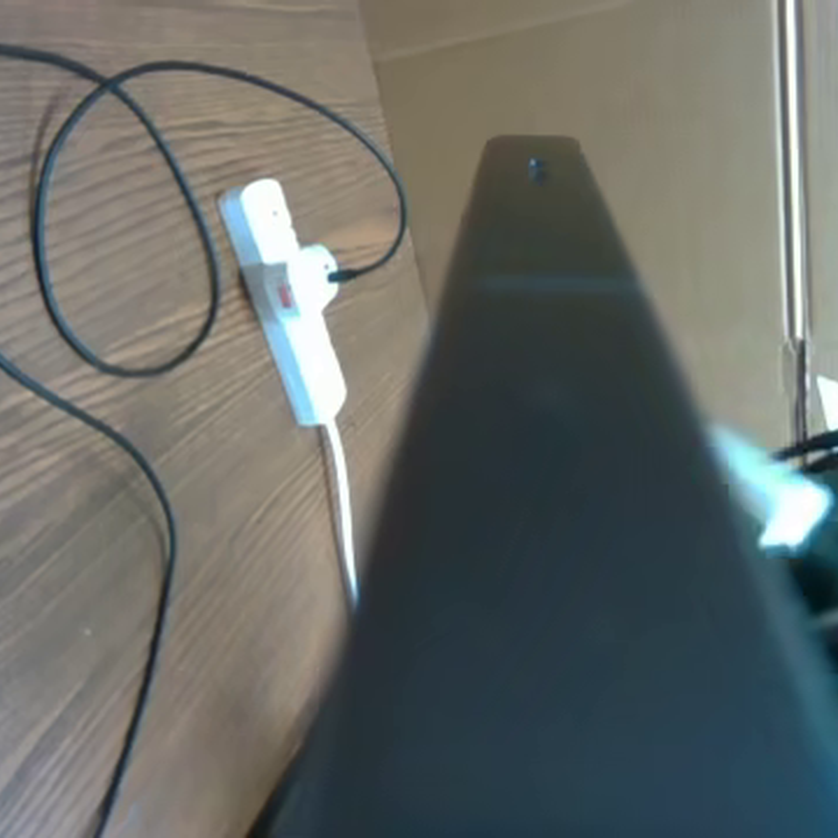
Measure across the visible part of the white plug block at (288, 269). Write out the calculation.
True size ≈ 20.2 cm
Endpoints: (256, 183), (340, 405)
Size in the image = √((340 - 256)² + (405 - 183)²) = 237 px
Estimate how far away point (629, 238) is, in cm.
86.8
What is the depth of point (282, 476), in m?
0.634
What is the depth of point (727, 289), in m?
0.861
